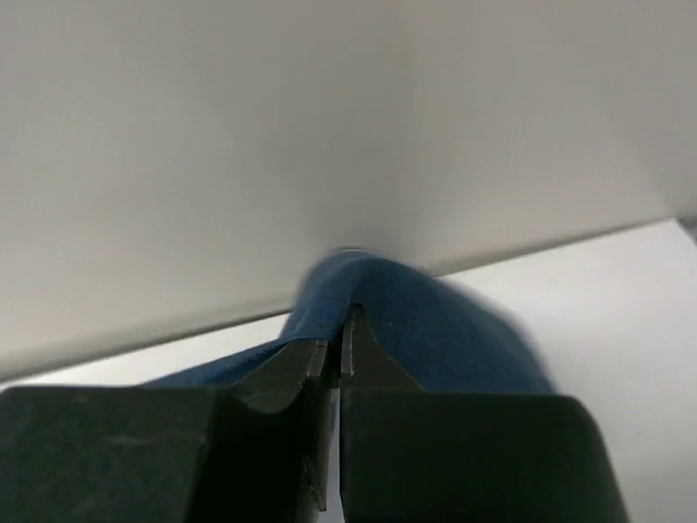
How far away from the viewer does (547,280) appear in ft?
1.59

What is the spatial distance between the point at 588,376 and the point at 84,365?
1.945 ft

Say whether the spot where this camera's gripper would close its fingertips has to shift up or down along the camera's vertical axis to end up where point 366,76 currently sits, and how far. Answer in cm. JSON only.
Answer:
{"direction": "up", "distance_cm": 15.0}

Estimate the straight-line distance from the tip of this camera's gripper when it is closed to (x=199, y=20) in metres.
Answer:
0.22

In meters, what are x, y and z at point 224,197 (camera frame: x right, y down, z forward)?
(-0.119, -0.054, 0.382)

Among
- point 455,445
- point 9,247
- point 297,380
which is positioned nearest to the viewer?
point 455,445

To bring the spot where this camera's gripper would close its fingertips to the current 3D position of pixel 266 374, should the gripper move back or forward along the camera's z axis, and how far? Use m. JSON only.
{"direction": "back", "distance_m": 0.064}

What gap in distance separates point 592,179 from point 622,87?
10.3 cm

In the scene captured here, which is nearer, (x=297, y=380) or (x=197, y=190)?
(x=297, y=380)

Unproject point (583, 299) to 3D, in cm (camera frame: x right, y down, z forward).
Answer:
(24.4, 4.4, 46.1)

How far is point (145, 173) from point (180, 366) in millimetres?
261

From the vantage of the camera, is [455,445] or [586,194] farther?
[586,194]

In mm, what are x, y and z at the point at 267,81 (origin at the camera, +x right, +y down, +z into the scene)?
(-64, -125, 300)

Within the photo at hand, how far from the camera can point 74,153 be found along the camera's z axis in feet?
1.07

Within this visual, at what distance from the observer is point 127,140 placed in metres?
0.32

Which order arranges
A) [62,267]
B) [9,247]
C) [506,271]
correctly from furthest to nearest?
[506,271] → [62,267] → [9,247]

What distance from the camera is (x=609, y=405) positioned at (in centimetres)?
39.0

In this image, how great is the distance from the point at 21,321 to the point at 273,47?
45.1cm

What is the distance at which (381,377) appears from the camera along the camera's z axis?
0.08 meters

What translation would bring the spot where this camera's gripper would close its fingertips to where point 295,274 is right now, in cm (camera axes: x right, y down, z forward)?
(-6.5, -0.1, 33.7)

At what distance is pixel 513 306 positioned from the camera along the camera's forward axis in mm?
473

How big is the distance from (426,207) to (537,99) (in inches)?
5.40

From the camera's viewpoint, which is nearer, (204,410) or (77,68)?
(204,410)

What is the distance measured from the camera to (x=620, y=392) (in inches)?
15.55

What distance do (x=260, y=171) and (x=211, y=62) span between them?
0.10 metres

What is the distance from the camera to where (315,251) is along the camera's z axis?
0.46m

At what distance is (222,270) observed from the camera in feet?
1.52
